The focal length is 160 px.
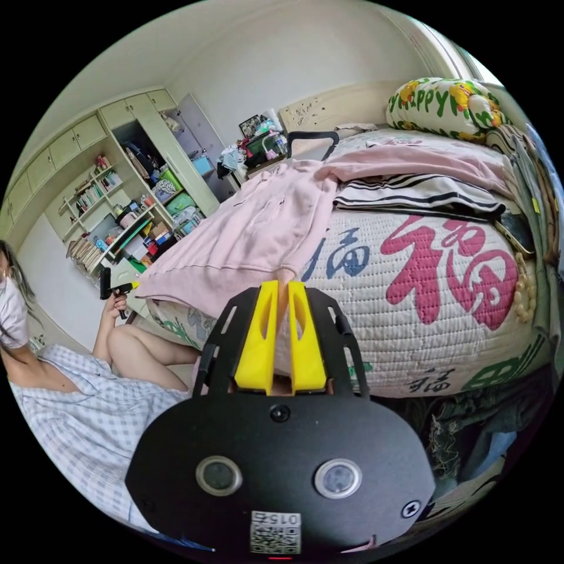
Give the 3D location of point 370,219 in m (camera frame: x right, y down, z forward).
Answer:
(0.148, -0.109, 0.243)

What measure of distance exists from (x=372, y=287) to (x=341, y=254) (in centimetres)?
6.7

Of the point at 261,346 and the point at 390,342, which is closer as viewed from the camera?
the point at 261,346

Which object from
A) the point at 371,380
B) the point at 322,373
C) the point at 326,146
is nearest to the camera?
the point at 322,373

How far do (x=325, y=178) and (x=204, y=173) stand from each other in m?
3.08

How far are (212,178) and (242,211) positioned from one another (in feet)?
10.12

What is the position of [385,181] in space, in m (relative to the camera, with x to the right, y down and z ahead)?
(0.225, -0.224, 0.277)

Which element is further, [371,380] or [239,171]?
[239,171]

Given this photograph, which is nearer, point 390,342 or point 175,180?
point 390,342

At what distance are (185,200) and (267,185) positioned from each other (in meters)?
2.37

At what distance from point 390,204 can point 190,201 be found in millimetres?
2896

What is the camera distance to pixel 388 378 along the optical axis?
0.523ft

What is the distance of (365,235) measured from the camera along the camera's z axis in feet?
0.72

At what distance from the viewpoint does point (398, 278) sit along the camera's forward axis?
0.16 meters

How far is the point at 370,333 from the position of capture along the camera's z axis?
0.17m

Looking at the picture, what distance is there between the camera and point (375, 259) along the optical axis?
0.18m

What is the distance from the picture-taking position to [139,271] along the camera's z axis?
1754mm

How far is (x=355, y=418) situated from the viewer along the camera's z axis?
0.04 metres

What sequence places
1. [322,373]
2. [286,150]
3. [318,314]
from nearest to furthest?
[322,373]
[318,314]
[286,150]

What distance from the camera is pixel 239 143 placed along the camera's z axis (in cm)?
185.1

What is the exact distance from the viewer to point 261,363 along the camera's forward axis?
0.07 m

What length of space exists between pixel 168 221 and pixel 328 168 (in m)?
2.51

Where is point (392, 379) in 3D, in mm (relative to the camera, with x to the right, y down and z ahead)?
(136, 119, 158)
